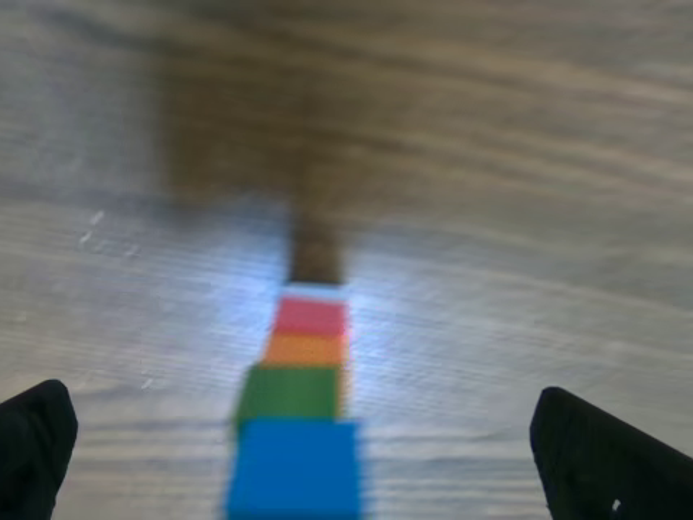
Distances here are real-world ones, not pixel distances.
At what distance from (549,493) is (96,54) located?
0.205 metres

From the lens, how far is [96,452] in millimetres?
223

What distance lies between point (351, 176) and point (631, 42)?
0.380ft

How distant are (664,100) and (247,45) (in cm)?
16.3

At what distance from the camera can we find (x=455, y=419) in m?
0.226

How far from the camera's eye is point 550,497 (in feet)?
0.312

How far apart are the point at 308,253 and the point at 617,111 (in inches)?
5.25

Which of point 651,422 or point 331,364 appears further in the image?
point 651,422

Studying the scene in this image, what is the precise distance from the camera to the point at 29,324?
0.667 ft

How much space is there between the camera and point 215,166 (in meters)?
0.190

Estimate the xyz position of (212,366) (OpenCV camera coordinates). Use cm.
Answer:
(-6.2, 4.9, 21.3)

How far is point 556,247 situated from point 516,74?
72 millimetres

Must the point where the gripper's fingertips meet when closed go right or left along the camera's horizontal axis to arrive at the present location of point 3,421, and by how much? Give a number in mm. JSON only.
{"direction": "left", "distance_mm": 49}

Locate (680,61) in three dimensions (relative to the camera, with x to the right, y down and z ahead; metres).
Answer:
(0.126, -0.075, 0.192)

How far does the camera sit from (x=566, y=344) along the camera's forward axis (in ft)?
0.716

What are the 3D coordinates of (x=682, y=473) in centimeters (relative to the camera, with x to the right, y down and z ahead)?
(4.7, 3.0, 7.1)

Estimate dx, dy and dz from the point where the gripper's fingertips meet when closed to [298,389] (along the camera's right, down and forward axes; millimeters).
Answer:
(-4, 2, 25)

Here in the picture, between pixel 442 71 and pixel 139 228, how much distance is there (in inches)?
5.47

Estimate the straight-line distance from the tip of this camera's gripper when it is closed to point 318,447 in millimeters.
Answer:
11

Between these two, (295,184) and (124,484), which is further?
(124,484)

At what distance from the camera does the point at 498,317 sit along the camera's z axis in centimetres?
21.3

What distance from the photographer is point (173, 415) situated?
0.219 metres

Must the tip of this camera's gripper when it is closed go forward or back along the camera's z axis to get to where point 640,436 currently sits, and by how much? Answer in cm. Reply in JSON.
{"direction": "back", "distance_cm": 1.9}

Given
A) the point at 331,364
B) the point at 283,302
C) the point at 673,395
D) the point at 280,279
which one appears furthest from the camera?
the point at 673,395

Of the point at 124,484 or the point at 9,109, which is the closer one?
the point at 9,109

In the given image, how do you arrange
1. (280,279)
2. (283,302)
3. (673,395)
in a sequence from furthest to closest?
(673,395) → (280,279) → (283,302)

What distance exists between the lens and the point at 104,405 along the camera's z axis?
21.6 cm
